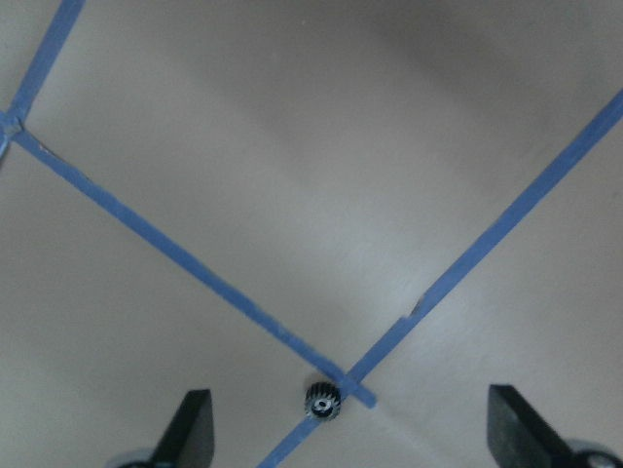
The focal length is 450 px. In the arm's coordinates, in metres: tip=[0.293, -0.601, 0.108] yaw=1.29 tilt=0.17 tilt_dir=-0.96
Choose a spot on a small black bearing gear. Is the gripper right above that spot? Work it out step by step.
Small black bearing gear: pixel (323, 399)
Spot straight below the gripper: (353, 290)
Gap right in the picture ≈ -0.018 m
Gap up in the picture ≈ -0.072 m
Picture right, in the arm's axes = (cos(yaw), sin(yaw)) = (cos(1.29), sin(1.29)) = (0.277, 0.961)
Picture up, in the arm's axes = (-sin(yaw), cos(yaw)) = (-0.961, 0.277)
Move = gap right × picture right + gap up × picture up = -0.018 × (0.277, 0.961) + (-0.072) × (-0.961, 0.277) = (0.064, -0.037) m
Goal = tip + move = (0.293, -0.601) + (0.064, -0.037) = (0.357, -0.638) m
Distance to move = √(0.064² + (-0.037)²) = 0.074 m
Lined up (within 0.02 m)? 0.074 ≥ 0.02, so no
